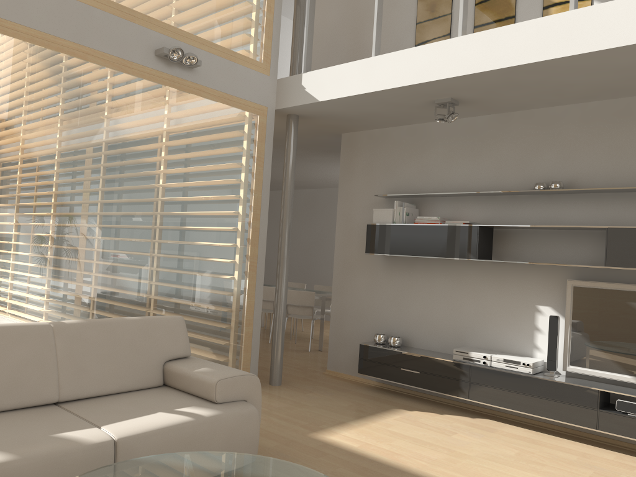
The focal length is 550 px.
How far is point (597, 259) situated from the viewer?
14.4 ft

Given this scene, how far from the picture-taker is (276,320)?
214 inches

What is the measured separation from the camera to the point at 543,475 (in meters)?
3.51

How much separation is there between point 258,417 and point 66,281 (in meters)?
1.75

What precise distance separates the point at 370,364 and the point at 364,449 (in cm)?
166

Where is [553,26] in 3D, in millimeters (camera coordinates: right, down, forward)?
(1557, -1405, 3647)

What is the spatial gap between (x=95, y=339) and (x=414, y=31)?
434 centimetres

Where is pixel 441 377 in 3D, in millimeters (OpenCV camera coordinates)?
(1095, 1238, 4892)

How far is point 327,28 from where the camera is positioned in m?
6.48

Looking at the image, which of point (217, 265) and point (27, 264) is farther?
point (217, 265)

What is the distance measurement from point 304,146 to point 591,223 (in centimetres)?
376

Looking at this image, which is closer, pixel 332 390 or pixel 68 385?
pixel 68 385

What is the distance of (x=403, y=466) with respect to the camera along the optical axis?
351cm

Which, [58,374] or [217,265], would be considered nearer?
[58,374]

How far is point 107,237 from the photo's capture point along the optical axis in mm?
4120

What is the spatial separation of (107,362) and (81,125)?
178 centimetres

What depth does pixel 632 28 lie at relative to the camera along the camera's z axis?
131 inches

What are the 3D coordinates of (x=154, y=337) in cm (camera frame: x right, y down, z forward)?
(-103, 62, 347)

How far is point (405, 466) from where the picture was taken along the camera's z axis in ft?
11.5

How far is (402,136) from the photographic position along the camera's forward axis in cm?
569

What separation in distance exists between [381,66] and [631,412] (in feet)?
10.6

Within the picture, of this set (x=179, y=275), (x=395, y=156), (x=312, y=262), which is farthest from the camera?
(x=312, y=262)

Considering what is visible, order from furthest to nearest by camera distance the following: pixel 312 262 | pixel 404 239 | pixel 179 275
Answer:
1. pixel 312 262
2. pixel 404 239
3. pixel 179 275
